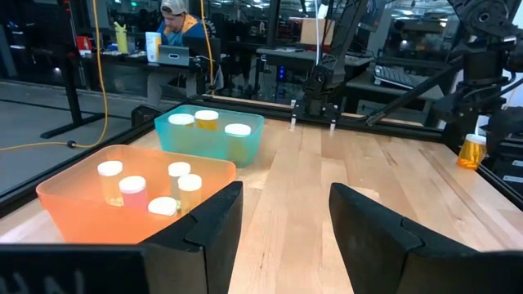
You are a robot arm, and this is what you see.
**Question:** How far from the tips of my gripper is the white cap near <109, 167> in inches?
**Answer:** About 11 in

**Question:** What distance lies between the small bottle near <133, 184> and the tips of the gripper in inches?
**Answer:** About 9 in

**Question:** In the end effector's frame, what displacement reaches the orange bin near <91, 221> in inches?
**Answer:** 7 in left, 4 in down, 5 in forward

**Question:** right of the claw: the teal bin near <231, 145>? Answer yes or no.
**Answer:** No

**Question:** Along the tool's pointing axis, how far past the tip is the teal bin near <231, 145> in inches?
**Answer:** About 13 in

